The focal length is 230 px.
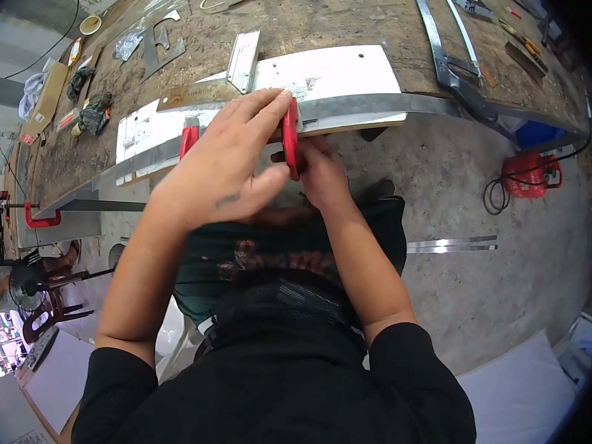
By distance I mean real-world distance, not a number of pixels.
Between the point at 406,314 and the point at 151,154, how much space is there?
44.6cm

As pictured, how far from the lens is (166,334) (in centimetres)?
73.6

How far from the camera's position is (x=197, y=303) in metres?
0.45

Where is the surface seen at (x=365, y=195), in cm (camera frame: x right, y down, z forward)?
(31.7, -11.7, 99.2)

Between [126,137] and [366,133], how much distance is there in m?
0.99

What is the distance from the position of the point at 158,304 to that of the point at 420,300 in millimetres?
1174

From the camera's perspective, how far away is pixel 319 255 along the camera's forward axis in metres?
0.45

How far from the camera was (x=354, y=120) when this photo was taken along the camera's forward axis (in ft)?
0.78

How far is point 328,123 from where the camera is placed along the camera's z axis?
0.24 meters

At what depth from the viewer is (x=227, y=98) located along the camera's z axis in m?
0.25

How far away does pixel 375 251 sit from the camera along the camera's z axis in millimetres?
321

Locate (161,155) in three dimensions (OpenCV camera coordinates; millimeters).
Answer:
(-181, -93, 263)

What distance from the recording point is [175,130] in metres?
0.27

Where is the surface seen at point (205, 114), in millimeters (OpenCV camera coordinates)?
(-117, -144, 261)

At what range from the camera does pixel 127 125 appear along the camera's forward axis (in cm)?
27.8
